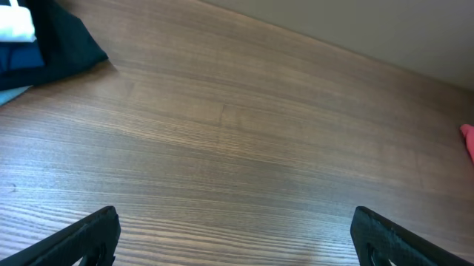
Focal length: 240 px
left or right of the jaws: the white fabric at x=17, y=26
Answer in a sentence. Relative to the end effector, the white fabric at x=17, y=26 falls on the left.
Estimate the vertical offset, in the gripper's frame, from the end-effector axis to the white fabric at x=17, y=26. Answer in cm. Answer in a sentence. The gripper's vertical error to the white fabric at x=17, y=26, expressed in its own frame, is 6.1 centimeters up.
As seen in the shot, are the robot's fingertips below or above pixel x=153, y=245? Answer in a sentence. In the shot, the robot's fingertips are above pixel x=153, y=245.
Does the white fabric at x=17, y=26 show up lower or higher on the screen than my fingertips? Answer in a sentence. The white fabric at x=17, y=26 is higher in the photo.
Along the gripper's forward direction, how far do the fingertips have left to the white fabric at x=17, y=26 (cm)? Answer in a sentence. For the fingertips to be even with the white fabric at x=17, y=26, the arm must advance 24.7 centimeters.
